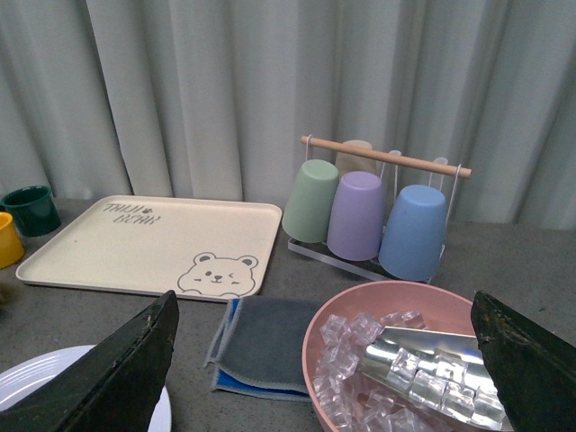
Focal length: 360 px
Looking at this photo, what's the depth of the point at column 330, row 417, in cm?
30.0 centimeters.
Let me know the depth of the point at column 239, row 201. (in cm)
73.3 centimeters.
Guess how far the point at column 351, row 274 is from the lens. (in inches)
21.8 inches.
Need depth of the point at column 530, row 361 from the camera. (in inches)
3.1 inches.
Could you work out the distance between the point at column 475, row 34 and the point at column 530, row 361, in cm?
58.6 centimeters.
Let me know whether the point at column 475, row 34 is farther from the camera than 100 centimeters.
Nope.
